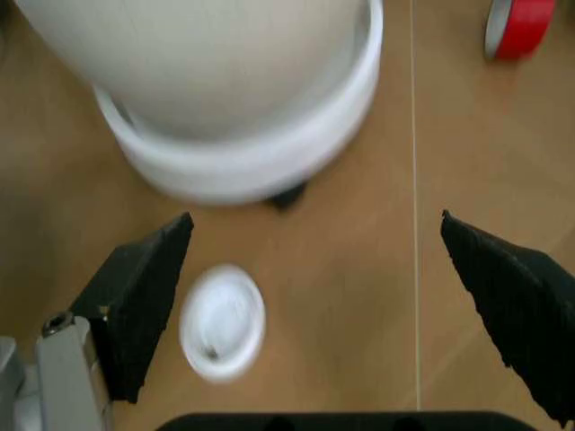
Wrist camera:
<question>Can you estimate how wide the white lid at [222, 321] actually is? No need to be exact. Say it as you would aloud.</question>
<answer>Ten centimetres</answer>
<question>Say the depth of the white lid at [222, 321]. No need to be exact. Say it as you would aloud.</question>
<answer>Thirty-three centimetres</answer>
